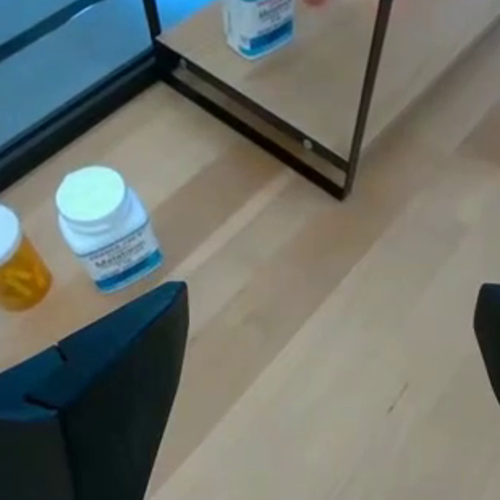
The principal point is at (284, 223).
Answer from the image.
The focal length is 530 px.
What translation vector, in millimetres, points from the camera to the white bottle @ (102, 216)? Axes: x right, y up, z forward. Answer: -101, 4, 291
